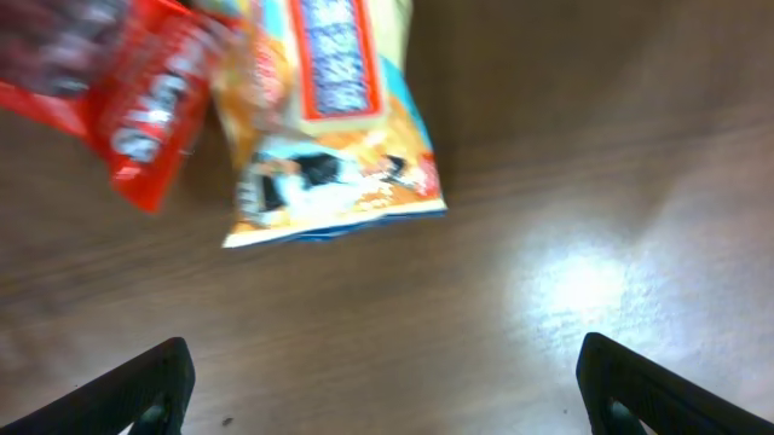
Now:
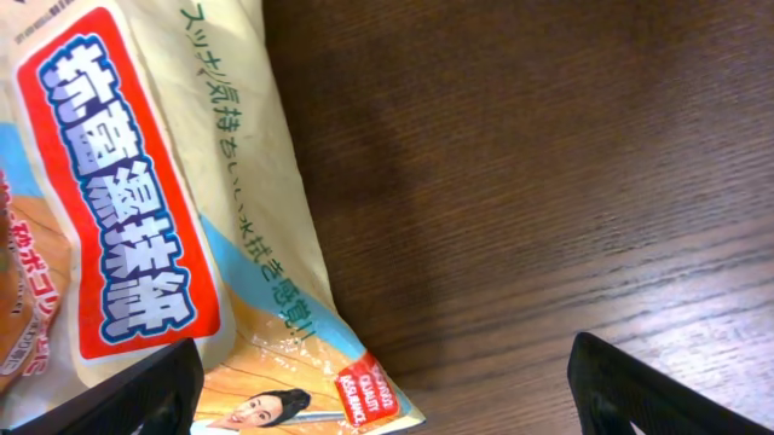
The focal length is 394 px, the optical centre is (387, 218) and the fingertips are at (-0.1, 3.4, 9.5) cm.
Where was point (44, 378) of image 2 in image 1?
[278, 130]
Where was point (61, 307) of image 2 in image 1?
[284, 98]
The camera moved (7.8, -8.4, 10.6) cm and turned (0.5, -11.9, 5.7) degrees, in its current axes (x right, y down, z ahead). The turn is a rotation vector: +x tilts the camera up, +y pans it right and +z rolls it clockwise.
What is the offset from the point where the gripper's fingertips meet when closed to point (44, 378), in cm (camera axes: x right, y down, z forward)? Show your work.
Same point in image 1: (278, 130)
Lens distortion: small
Corrected for the turn = (278, 130) rotated by (-0.5, 11.9, -5.7) degrees = (355, 144)
Parallax in x = 355 - 44 = 311 px
Pixels from centre = 355 - 387 = -32 px
Depth = (focal length * move right - pixels from centre * move ahead) / parallax = (394 * 7.8 - (-32) * 10.6) / 311 = (3073.2 - (-339.2)) / 311 = 3412.4 / 311 = 11.0 cm
Right of the camera = (x - centre x) * depth / focal length = (44 - 387) * 11.0 / 394 = -9.6 cm
Down from the camera = (y - centre y) * depth / focal length = (378 - 218) * 11.0 / 394 = 4.5 cm
From the fingertips = (right, down, depth) - fingertips = (-9.6, 4.5, 11.0) - (-0.1, 3.4, 9.5) = (-9.5, 1.1, 1.5) cm
Between the fingers? no
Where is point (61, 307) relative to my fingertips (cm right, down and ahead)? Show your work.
Same point in image 1: (284, 98)
Lens distortion: small
Corrected for the turn = (284, 98) rotated by (-0.5, 11.9, -5.7) degrees = (357, 112)
Parallax in x = 357 - 61 = 296 px
Pixels from centre = 357 - 387 = -30 px
Depth = (focal length * move right - pixels from centre * move ahead) / parallax = (394 * 7.8 - (-30) * 10.6) / 296 = (3073.2 - (-318)) / 296 = 3391.2 / 296 = 11.5 cm
Right of the camera: about -9.7 cm
Down from the camera: about 2.6 cm
From the fingertips = (right, down, depth) - fingertips = (-9.7, 2.6, 11.5) - (-0.1, 3.4, 9.5) = (-9.6, -0.8, 2.0) cm
Between the fingers? no
